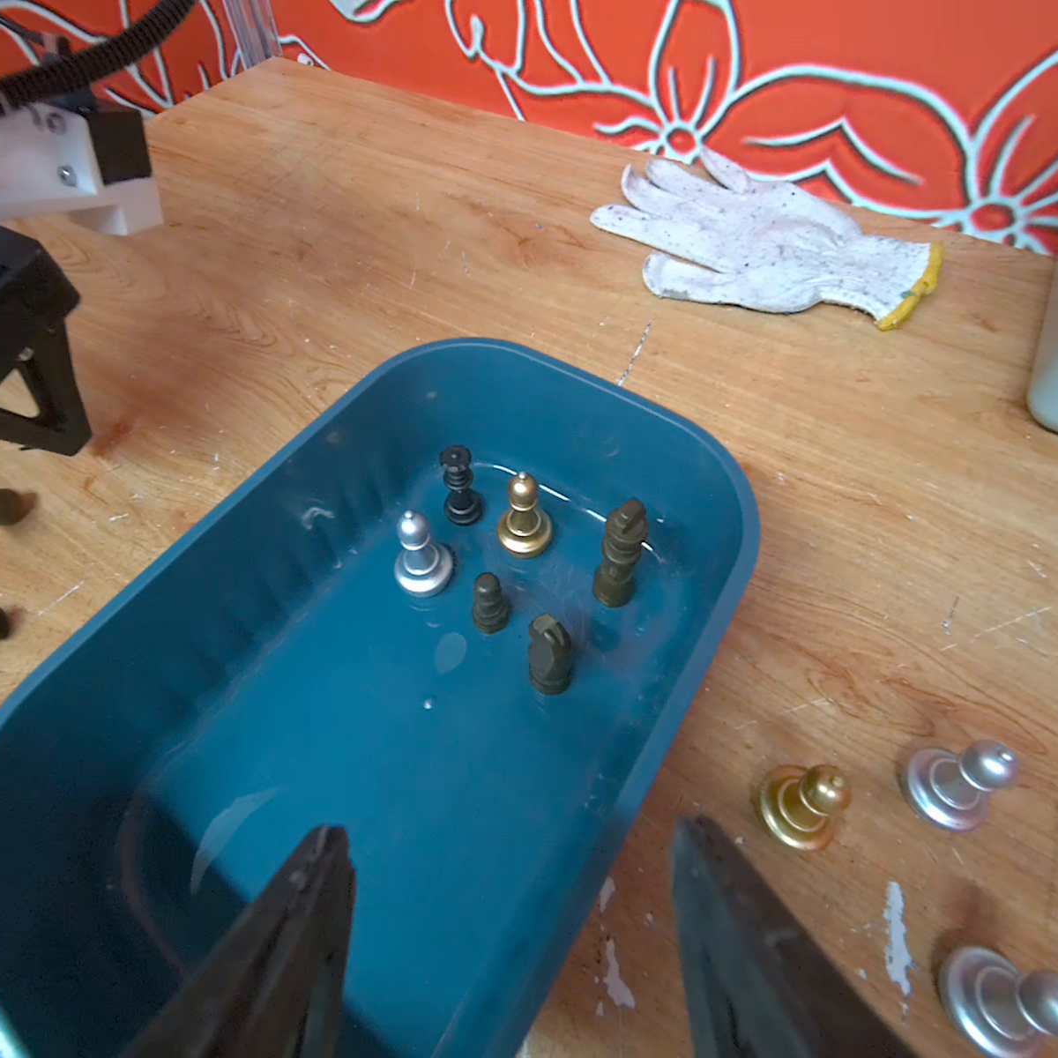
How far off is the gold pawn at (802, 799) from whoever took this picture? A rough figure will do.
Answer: 18 cm.
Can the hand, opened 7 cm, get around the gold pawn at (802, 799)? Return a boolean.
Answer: True
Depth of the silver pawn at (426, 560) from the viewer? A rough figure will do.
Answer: 25 cm.
